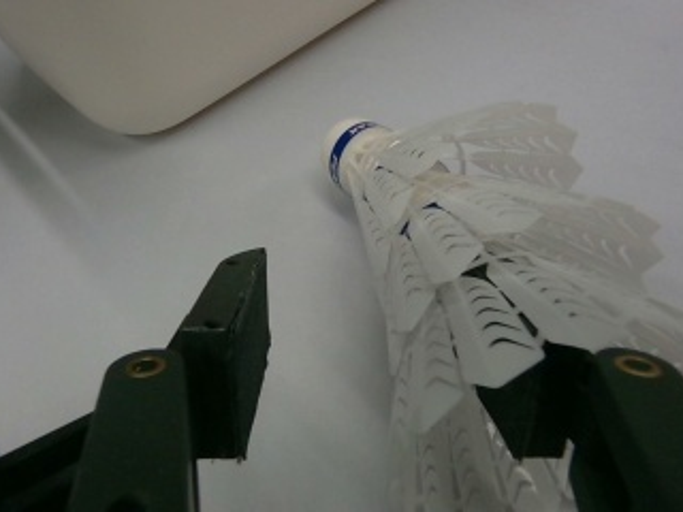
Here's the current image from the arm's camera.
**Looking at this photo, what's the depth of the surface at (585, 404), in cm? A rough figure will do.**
I'd say 7 centimetres.

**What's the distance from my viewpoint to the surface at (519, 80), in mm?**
201 millimetres from the camera.

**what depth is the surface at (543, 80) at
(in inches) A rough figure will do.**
The camera is 8 inches from the surface at (543, 80).

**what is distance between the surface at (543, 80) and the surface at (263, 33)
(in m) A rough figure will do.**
That's roughly 0.12 metres.

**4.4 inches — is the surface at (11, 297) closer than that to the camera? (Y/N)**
N

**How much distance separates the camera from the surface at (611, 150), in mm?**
Maybe 170 millimetres.

